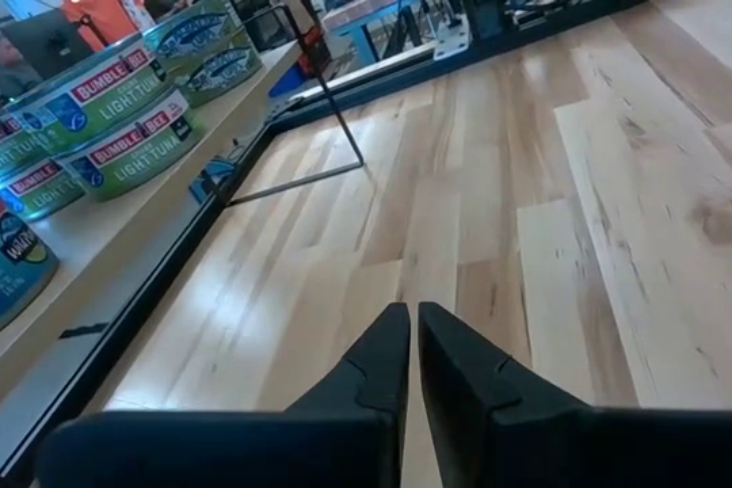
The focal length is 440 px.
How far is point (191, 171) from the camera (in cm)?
25.9
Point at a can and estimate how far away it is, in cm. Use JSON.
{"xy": [122, 160], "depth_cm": 24.0}
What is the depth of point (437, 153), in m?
0.446
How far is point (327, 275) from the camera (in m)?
0.368
